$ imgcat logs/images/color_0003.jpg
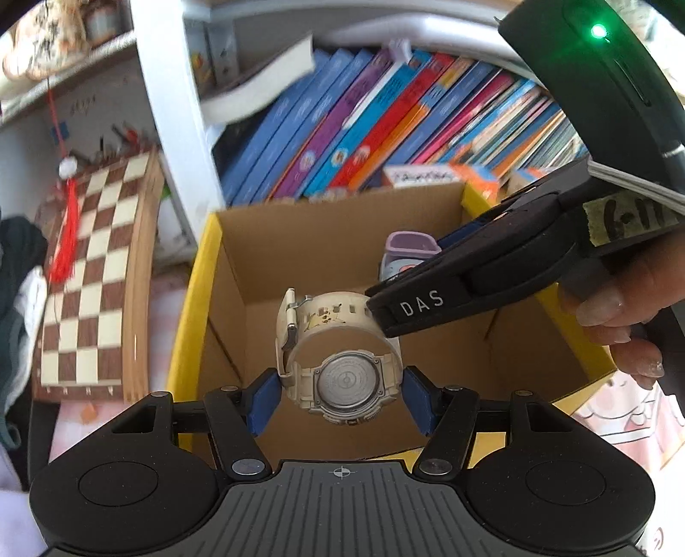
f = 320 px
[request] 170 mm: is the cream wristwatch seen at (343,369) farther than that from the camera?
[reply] Nope
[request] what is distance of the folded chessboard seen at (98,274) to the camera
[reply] 241 mm
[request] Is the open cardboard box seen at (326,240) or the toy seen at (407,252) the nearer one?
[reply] The toy
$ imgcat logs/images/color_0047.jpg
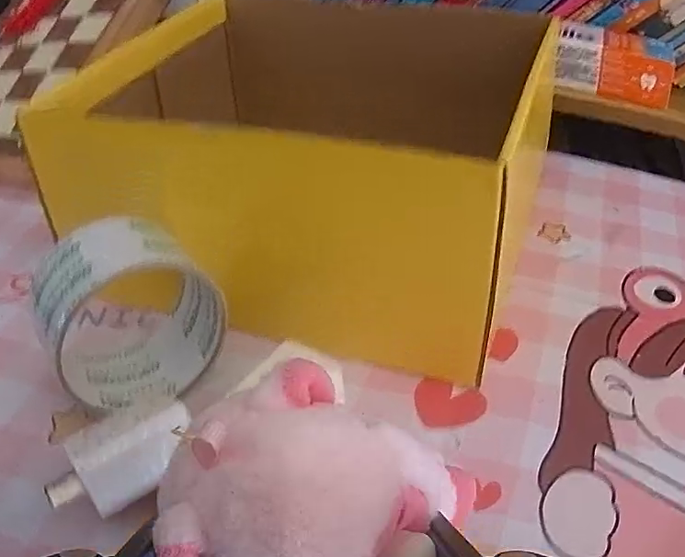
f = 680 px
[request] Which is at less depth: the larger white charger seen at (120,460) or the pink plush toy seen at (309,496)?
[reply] The pink plush toy
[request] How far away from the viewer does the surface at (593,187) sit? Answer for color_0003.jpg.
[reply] 65 mm
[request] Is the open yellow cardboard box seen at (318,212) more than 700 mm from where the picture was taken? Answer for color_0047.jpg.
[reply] Nope
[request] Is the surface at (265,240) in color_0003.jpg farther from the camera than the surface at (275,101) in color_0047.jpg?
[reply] Nope
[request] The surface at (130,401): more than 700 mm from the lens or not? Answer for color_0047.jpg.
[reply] Nope
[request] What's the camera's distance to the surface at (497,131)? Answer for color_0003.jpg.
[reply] 362 mm
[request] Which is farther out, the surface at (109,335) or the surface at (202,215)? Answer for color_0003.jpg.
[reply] The surface at (202,215)
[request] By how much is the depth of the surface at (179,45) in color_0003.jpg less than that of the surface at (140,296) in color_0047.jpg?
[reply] 188 mm
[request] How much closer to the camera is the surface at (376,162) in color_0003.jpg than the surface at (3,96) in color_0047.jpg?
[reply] 106 mm
